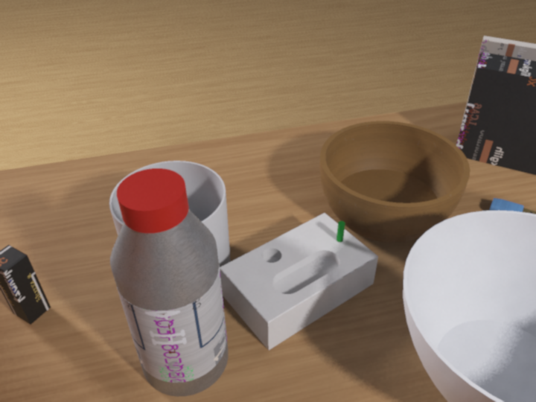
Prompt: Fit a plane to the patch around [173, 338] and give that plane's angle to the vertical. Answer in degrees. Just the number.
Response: 0

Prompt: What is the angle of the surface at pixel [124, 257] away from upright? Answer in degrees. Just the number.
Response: 26

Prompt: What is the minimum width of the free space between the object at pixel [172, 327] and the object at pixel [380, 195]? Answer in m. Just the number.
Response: 0.116

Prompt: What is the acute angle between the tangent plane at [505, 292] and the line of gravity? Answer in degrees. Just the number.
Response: 29

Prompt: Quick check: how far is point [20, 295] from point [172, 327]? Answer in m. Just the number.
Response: 0.122

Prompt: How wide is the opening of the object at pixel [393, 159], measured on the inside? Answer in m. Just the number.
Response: 0.100

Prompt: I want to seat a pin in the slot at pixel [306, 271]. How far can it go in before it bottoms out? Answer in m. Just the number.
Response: 0.007

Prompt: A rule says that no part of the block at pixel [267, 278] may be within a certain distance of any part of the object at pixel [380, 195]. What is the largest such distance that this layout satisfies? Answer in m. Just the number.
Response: 0.011

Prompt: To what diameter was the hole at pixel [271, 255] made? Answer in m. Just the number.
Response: 0.013

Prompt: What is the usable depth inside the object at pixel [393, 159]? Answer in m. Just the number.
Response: 0.040

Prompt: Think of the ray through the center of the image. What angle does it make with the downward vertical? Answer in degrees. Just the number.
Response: 50

